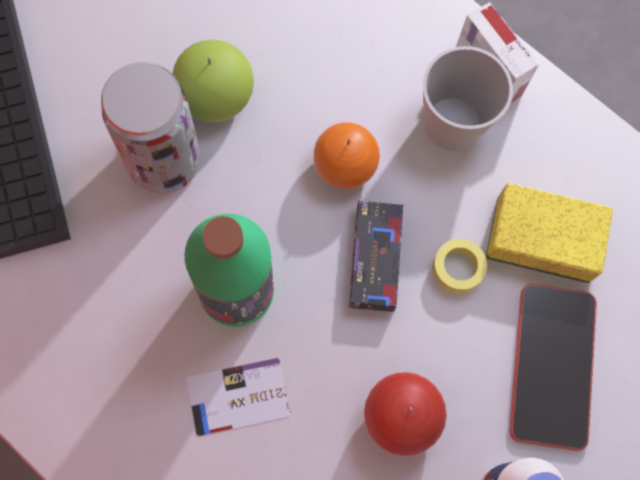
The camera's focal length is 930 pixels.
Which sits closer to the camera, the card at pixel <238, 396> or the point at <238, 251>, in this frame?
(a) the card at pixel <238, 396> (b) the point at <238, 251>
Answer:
b
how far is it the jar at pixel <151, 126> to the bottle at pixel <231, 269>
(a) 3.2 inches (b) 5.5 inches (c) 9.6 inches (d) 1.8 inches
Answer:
b
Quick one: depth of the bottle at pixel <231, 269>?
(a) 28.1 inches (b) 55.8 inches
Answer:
a
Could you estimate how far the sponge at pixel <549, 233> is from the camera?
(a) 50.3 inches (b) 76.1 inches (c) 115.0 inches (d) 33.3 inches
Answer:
d
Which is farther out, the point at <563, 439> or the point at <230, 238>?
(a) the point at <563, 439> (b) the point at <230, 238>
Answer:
a
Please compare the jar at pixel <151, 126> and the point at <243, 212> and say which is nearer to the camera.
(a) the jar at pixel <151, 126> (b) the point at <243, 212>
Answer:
a
